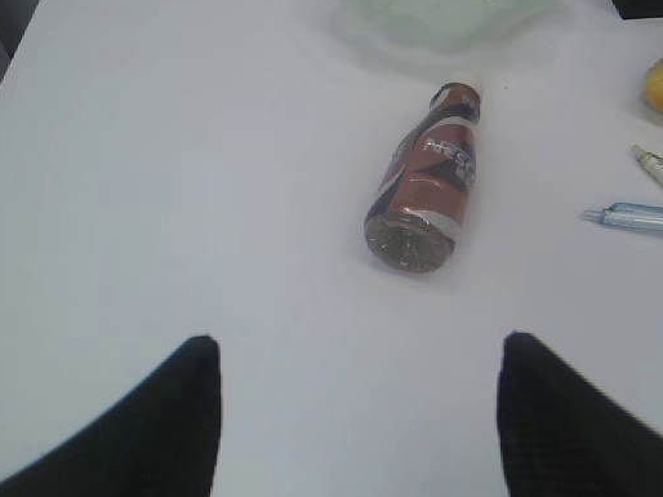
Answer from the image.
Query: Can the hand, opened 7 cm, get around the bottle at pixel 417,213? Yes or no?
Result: Yes
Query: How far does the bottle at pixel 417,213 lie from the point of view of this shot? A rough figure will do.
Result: Around 37 cm
